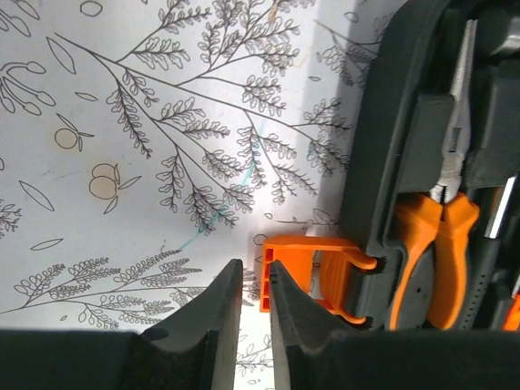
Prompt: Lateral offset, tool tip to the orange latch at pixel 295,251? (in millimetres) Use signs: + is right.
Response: +19

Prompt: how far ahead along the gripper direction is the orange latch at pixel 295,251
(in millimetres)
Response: 13

